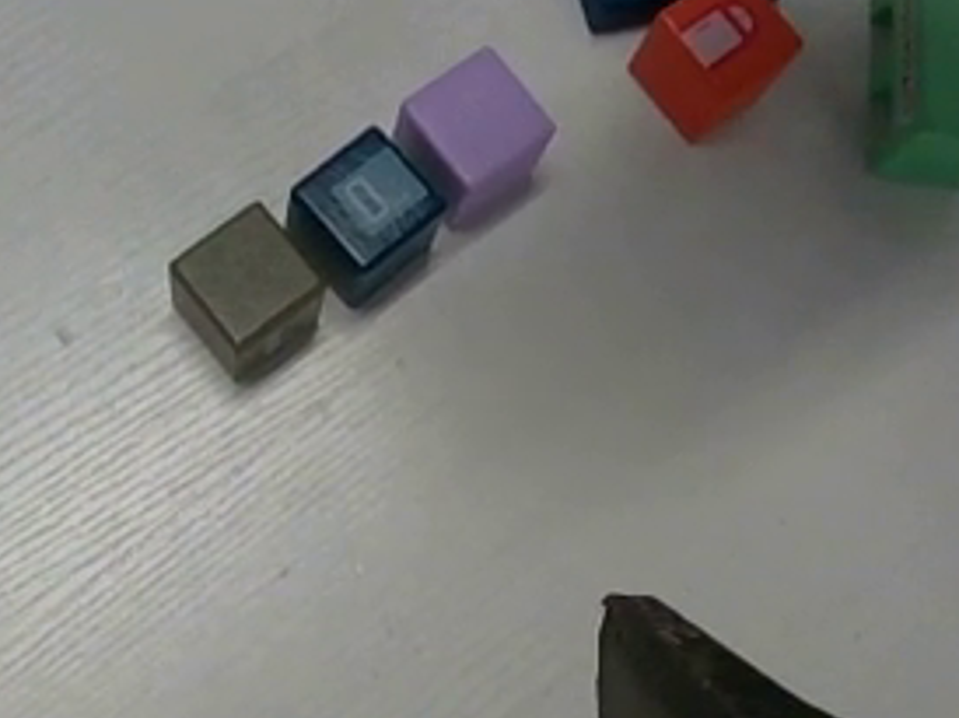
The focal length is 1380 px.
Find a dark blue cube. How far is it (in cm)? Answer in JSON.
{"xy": [365, 211], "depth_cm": 34.6}
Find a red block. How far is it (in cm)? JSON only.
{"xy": [722, 36], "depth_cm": 36.4}
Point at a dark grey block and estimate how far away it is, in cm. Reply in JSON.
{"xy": [250, 295], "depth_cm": 34.0}
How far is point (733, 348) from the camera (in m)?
0.379
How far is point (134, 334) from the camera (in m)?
0.366
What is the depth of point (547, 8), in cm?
39.5
